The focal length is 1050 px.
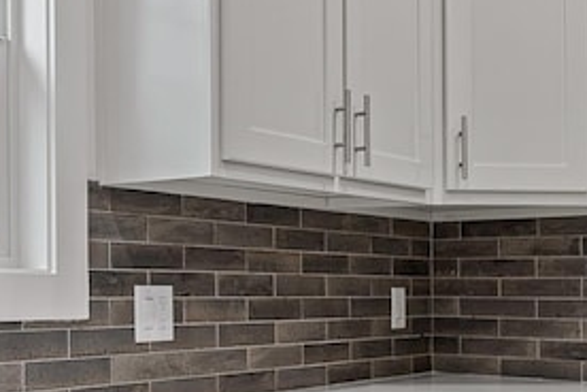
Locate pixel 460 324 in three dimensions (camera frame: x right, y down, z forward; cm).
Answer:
(51, 40, 333)

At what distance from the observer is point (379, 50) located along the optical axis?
2.52 m

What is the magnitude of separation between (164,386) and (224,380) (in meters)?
0.21

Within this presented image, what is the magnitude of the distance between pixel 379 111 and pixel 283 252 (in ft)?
1.50

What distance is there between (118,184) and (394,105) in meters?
0.73

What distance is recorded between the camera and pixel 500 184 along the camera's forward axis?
110 inches

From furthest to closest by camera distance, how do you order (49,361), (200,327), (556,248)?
1. (556,248)
2. (200,327)
3. (49,361)

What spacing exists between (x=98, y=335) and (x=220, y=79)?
588 mm

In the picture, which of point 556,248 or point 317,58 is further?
point 556,248

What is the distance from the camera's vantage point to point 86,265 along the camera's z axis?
2125 millimetres

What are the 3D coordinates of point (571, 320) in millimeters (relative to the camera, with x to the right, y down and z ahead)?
(791, 362, 3144)

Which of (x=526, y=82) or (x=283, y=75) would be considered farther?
(x=526, y=82)

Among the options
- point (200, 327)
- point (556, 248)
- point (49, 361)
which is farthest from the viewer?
point (556, 248)

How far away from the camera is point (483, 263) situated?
3.30m

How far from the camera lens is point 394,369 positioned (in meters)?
3.18

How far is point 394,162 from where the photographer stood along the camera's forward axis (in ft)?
8.36

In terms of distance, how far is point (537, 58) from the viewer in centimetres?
283

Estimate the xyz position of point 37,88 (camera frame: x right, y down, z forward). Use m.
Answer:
(-0.52, -0.22, 2.11)

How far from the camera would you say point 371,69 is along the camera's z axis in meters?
2.49

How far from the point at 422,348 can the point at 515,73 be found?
0.95 m

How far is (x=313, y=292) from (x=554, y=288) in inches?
30.4

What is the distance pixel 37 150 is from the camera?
2.10 meters

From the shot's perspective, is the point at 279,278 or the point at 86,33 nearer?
the point at 86,33
